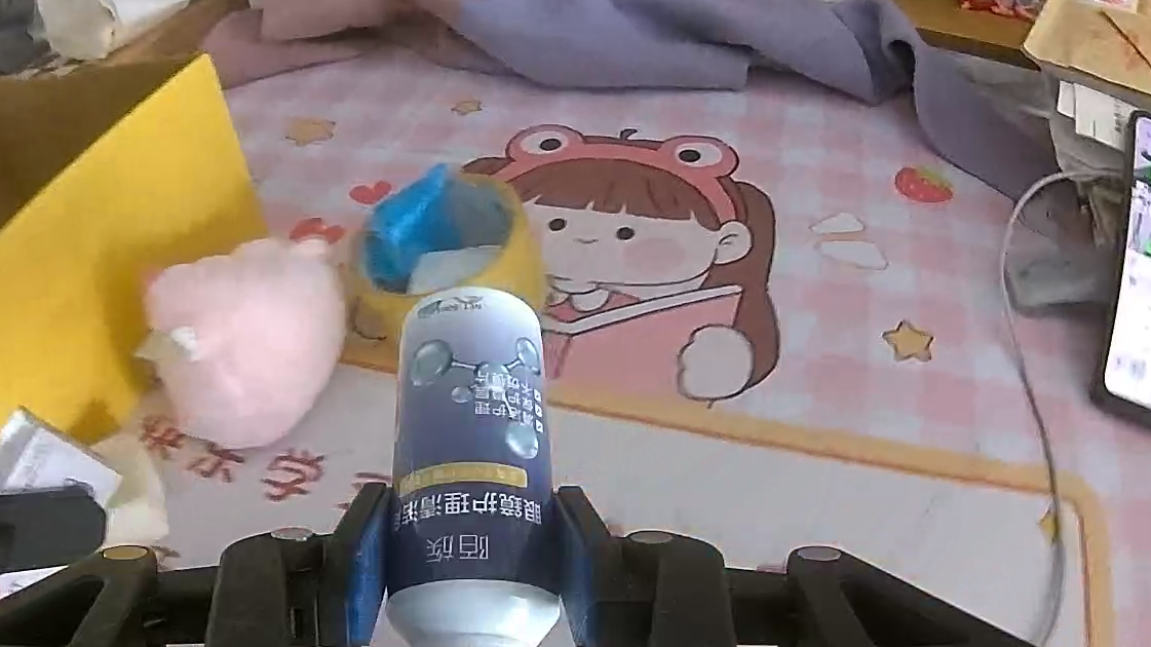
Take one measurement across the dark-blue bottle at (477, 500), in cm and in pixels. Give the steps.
Actual size ≈ 2.9 cm
Edge pixels: (390, 500), (557, 500)
Size in pixels = 557 − 390 = 167 px
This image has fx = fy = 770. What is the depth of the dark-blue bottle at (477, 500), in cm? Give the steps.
Distance = focal length × actual size / size in pixels = 770 × 2.9 / 167 = 13.4 cm
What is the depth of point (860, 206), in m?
0.38
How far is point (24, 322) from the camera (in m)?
0.28
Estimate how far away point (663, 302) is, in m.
0.35
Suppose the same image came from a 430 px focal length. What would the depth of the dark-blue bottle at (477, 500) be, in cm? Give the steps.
Distance = focal length × actual size / size in pixels = 430 × 2.9 / 167 = 7.5 cm
